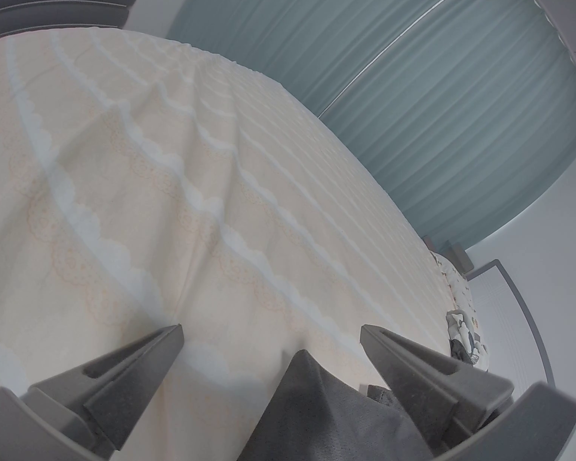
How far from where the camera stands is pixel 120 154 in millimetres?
102

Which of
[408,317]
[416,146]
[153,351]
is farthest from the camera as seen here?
[416,146]

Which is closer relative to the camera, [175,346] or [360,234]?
[175,346]

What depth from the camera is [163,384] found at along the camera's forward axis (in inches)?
2.37

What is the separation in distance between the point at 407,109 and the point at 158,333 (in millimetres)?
1617

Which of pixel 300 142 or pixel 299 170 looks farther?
pixel 300 142

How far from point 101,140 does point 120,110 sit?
0.049 meters

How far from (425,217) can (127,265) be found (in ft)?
6.077

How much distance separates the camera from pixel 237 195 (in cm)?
16.6

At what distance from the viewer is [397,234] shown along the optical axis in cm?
61.1

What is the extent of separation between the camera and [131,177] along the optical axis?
101 millimetres

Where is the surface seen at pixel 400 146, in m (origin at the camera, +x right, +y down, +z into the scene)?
(0.816, -0.605, 1.242)

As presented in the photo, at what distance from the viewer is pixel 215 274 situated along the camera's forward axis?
111mm

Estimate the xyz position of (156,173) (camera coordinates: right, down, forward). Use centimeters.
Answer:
(-9.2, -4.1, 11.6)

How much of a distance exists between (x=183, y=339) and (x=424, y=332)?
0.450 meters

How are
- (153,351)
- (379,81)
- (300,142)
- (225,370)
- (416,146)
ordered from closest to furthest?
(153,351), (225,370), (300,142), (379,81), (416,146)

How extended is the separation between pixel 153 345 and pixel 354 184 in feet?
1.866

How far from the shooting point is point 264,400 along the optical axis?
86 millimetres

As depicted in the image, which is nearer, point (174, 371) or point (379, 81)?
point (174, 371)

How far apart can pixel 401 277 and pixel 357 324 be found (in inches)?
10.42

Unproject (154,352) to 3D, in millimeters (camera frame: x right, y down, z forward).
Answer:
(-51, 48, 57)

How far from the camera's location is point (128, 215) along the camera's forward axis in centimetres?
8.9

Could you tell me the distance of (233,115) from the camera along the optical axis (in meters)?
0.249
